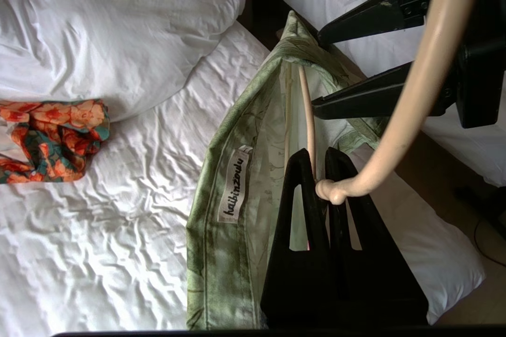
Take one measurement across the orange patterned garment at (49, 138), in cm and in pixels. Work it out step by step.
Physical span ≈ 22.6 cm
Edge pixels: (49, 101), (50, 181)
Apparent span = sqrt((50 - 49)^2 + (181 - 101)^2) = 80 px
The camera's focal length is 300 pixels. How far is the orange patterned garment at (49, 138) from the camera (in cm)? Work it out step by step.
Distance from the camera = focal length * physical span / apparent span = 300 * 22.6 / 80 = 84.8 cm
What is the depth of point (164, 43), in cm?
93.2
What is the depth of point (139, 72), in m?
0.91
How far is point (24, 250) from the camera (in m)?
0.77
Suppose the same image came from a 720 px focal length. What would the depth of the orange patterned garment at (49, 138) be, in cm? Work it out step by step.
Distance from the camera = focal length * physical span / apparent span = 720 * 22.6 / 80 = 203.4 cm
